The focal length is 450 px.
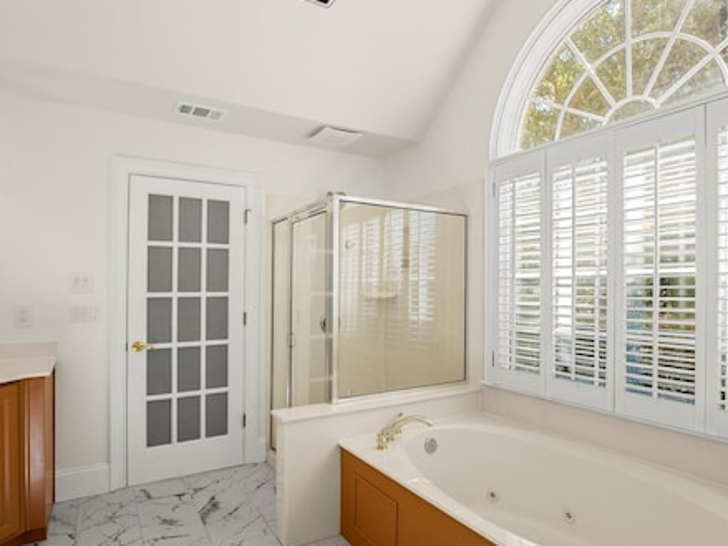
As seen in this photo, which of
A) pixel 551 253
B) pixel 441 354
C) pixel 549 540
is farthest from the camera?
pixel 441 354

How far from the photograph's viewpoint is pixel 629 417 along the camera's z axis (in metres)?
2.04

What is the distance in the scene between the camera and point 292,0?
2437 millimetres

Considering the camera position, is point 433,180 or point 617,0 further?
point 433,180

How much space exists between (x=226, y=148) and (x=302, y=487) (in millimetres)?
2334

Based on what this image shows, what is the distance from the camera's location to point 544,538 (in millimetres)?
2045

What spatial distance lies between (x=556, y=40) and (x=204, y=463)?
11.4 ft

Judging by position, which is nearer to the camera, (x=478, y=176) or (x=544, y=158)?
(x=544, y=158)

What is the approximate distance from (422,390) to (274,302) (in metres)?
1.30

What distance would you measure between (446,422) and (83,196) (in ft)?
8.49

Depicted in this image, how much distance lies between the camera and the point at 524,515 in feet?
7.15

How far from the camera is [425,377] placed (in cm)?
282

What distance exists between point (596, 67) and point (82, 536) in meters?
3.62

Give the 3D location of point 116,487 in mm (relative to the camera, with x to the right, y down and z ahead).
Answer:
(-1571, 1366, 2796)

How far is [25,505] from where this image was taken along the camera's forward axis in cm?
210

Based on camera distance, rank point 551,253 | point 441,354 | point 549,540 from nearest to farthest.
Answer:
point 549,540 < point 551,253 < point 441,354

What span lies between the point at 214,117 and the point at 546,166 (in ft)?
6.87

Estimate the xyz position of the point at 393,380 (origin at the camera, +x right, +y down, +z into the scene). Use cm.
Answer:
(18, 66, 269)

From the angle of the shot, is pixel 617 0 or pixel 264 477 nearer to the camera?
pixel 617 0

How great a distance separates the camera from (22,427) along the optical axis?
6.89 feet

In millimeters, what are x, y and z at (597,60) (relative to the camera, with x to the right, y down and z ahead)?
(1230, -1108, 2432)

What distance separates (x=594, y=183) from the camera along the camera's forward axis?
7.30 feet

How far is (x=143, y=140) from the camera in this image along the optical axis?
3.01 m
